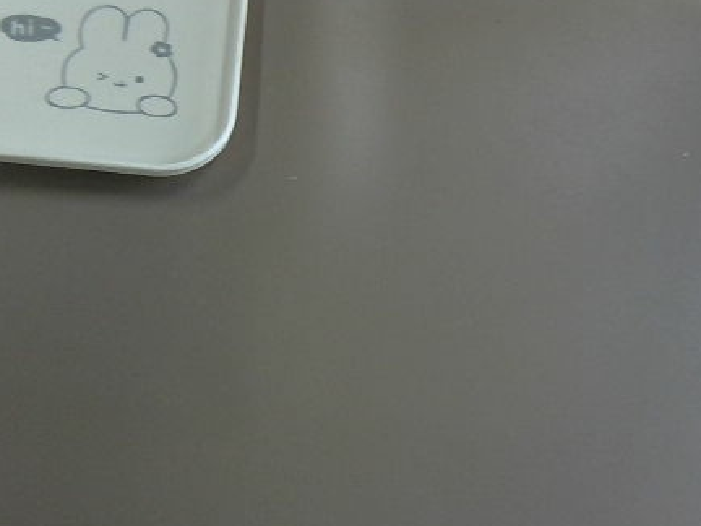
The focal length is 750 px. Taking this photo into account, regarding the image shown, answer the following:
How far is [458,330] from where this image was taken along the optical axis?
0.345 m

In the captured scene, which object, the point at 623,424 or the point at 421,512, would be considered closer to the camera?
the point at 421,512

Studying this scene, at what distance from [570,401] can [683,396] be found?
0.184 ft

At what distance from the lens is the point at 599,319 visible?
35.4cm

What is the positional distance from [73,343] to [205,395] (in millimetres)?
60

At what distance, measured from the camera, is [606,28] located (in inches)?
16.60

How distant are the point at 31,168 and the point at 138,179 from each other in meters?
0.048

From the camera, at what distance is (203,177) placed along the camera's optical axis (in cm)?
36.3

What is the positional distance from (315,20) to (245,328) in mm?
173

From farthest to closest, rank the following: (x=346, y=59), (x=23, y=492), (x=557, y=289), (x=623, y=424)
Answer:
(x=346, y=59)
(x=557, y=289)
(x=623, y=424)
(x=23, y=492)

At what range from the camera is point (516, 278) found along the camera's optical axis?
0.358 metres

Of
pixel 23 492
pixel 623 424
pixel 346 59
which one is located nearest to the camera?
pixel 23 492

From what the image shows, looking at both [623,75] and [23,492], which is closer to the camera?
[23,492]

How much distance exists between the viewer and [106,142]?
1.189ft

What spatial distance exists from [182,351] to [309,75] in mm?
156

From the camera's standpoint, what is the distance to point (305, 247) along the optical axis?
35.4 cm

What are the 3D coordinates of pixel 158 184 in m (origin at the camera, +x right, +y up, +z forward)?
(-0.089, 0.037, 0.359)

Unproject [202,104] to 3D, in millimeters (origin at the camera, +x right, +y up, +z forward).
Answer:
(-72, 77, 376)

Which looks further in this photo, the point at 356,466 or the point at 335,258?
the point at 335,258

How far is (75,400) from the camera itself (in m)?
0.319

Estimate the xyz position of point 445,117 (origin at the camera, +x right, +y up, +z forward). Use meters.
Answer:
(0.049, 0.075, 0.388)

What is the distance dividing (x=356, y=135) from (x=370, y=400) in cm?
13.4

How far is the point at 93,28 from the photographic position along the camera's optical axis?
15.21 inches
